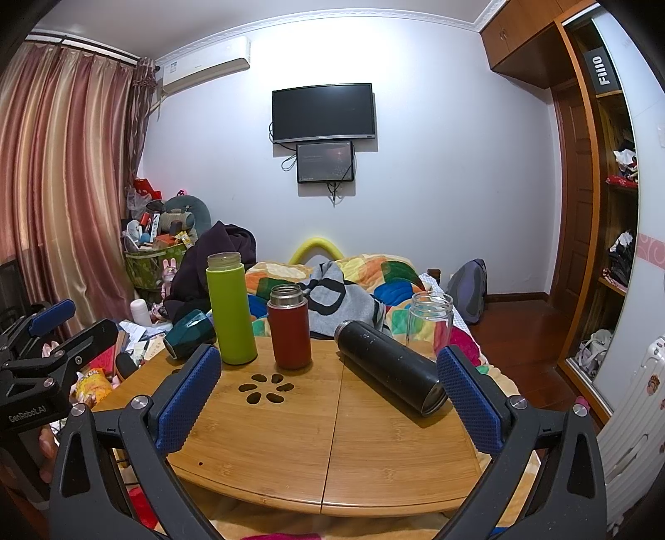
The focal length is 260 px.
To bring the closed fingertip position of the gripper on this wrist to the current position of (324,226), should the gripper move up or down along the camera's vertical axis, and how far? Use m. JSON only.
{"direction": "up", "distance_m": 0.400}

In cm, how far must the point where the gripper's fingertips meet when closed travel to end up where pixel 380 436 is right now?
19.4

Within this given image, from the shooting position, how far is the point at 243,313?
1.248 ft

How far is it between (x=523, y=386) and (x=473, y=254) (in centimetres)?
113.0

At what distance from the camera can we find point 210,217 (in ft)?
6.275

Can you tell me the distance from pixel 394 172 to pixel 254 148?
104.5cm

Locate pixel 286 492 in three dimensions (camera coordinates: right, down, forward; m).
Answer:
(-0.037, 0.200, 0.172)

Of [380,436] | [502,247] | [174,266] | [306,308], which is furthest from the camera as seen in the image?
[502,247]

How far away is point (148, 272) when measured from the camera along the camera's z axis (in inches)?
62.36

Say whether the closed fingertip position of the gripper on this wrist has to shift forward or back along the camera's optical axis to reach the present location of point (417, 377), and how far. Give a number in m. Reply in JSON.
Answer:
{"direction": "forward", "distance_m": 0.140}

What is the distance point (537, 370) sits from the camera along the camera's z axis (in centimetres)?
101.2

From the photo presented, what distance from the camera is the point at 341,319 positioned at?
637 mm

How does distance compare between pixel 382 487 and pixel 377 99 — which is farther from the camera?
pixel 377 99

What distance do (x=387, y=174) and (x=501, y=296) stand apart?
1.423 meters

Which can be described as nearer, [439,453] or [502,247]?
[439,453]

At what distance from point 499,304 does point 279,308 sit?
7.216 ft

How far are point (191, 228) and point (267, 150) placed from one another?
0.825 m

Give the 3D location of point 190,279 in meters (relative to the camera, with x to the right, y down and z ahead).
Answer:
(-0.599, 0.015, 1.023)

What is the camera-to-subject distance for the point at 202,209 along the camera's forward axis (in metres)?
1.800

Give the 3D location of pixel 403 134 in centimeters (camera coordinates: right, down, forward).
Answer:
(55.0, -100.8, 157.8)

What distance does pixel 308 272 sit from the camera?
1.128 metres

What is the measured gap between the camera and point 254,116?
1.632 metres

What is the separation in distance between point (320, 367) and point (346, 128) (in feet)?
5.438

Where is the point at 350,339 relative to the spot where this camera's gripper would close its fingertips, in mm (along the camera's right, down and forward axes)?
(35, 59, 247)

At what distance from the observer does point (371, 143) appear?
5.347 ft

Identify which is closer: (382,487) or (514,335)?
(382,487)

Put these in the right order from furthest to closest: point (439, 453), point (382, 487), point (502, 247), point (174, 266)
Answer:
point (502, 247)
point (174, 266)
point (439, 453)
point (382, 487)
